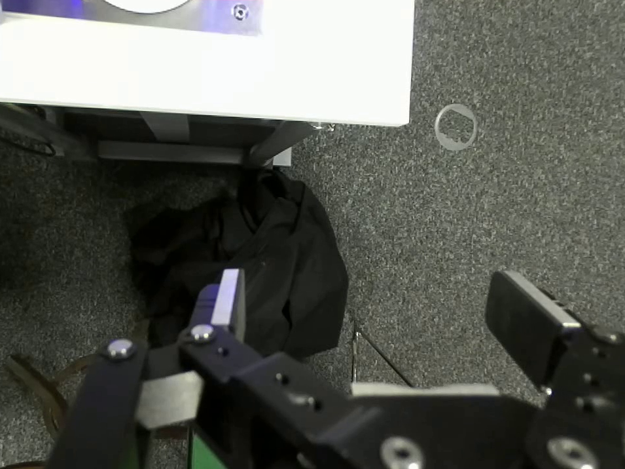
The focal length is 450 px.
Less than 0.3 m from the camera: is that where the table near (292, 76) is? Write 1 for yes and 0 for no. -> 0
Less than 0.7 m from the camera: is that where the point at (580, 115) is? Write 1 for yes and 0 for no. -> 0
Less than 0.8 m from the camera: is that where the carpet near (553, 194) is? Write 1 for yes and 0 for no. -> 0
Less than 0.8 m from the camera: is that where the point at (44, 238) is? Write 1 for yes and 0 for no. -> 0
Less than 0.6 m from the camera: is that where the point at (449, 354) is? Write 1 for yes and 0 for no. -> 0
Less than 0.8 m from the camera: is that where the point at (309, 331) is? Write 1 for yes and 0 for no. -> 0
